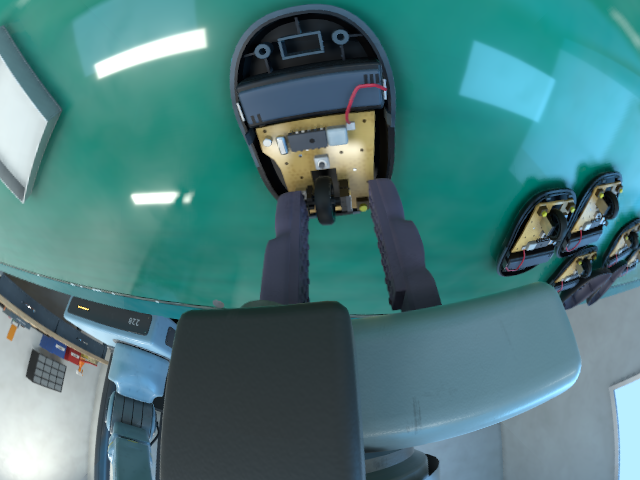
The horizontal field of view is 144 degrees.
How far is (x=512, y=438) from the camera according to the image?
156.4 centimetres

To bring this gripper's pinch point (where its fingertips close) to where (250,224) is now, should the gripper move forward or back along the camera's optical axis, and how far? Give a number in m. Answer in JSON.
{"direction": "forward", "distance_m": 0.041}

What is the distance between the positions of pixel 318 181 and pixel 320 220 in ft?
0.057

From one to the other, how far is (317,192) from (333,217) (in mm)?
15

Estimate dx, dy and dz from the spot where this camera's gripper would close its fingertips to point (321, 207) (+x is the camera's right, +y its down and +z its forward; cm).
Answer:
(0.7, 0.4, -1.0)

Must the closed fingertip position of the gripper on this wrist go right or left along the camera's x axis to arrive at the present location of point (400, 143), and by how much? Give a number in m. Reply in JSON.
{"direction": "right", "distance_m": 0.045}

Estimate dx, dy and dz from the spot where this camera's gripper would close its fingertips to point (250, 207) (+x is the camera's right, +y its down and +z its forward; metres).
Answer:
(-0.035, -0.002, 0.029)

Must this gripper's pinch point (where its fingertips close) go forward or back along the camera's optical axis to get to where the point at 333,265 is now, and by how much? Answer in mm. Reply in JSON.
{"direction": "forward", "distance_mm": 76}

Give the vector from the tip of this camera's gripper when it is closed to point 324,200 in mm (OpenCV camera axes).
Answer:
(8, 1, -11)

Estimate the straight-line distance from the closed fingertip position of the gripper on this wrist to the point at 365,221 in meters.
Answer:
0.051

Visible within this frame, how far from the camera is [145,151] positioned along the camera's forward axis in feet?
0.365

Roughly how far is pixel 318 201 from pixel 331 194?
1.5 centimetres

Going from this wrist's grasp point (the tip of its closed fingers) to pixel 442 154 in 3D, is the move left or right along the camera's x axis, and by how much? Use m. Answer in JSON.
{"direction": "right", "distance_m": 0.069}

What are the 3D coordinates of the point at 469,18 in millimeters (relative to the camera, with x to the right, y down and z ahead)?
(59, -87, 60)

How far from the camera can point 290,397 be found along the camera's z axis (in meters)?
0.029

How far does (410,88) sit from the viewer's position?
0.294ft

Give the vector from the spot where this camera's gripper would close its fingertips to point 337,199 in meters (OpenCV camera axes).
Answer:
(0.014, -0.001, -0.002)

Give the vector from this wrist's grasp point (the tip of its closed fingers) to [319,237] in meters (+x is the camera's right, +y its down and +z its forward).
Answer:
(0.006, 0.016, 0.050)

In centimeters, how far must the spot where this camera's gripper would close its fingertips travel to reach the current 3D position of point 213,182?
5.7

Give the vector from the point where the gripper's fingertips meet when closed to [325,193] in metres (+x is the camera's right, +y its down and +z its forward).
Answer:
(0.009, -0.002, -0.011)
